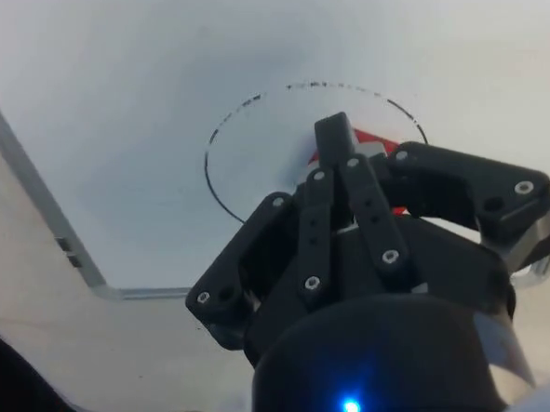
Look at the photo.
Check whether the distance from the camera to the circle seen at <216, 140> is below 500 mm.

yes

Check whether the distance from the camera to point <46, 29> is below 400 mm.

yes

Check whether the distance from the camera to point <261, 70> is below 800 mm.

yes

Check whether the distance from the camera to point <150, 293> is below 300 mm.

no

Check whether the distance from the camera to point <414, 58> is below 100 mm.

no

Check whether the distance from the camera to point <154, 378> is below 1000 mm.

yes

